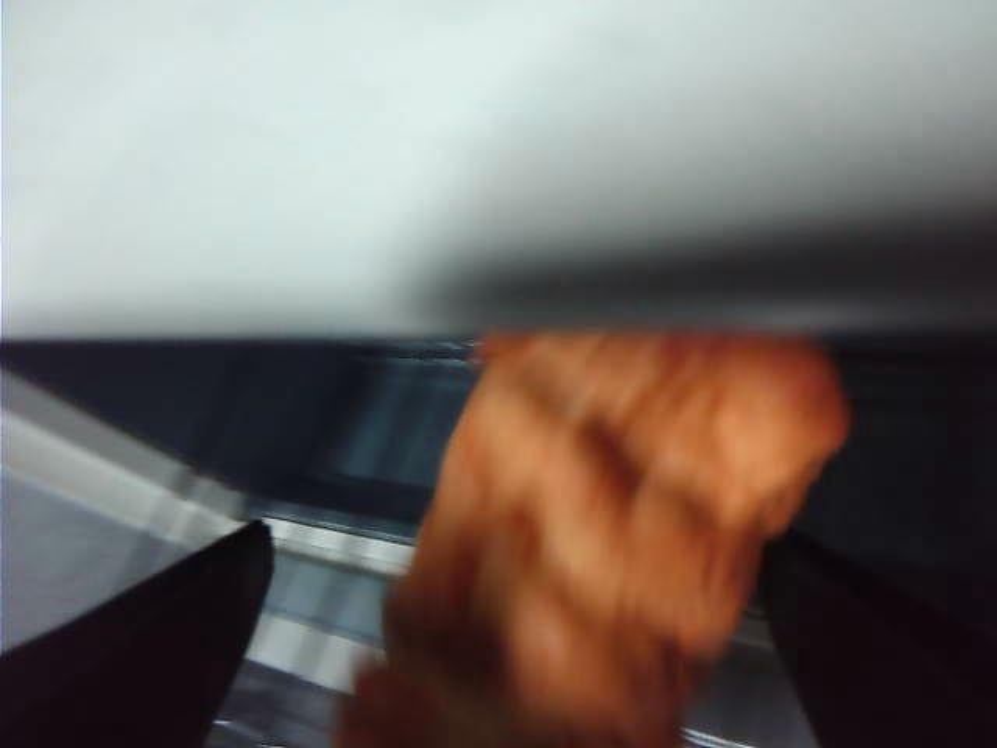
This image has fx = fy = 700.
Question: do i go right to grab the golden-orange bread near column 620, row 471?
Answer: Yes.

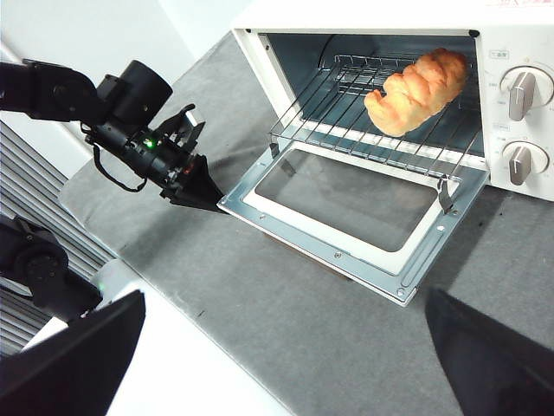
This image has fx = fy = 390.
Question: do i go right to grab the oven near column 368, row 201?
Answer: Yes.

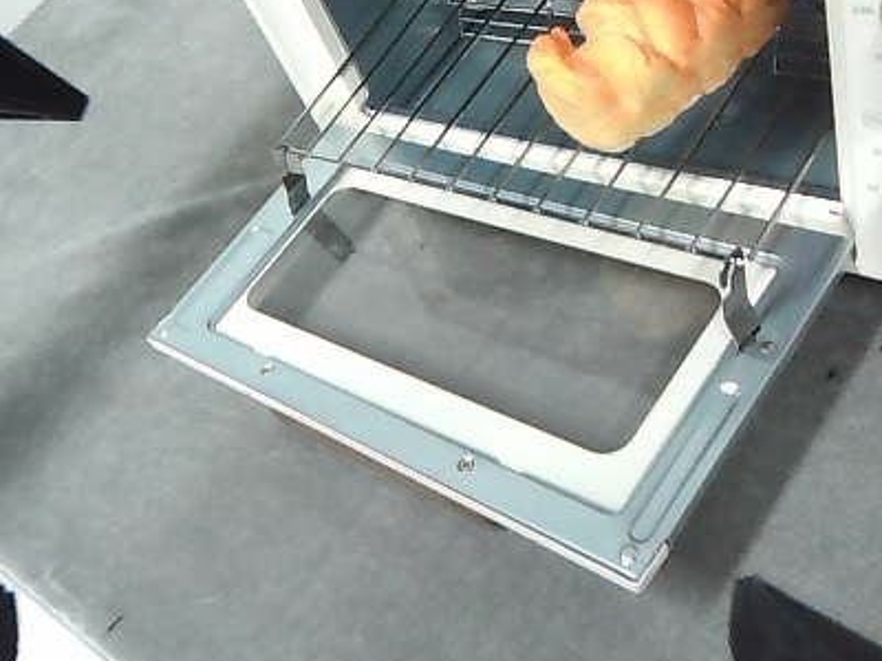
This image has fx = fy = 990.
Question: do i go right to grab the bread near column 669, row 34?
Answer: Yes.

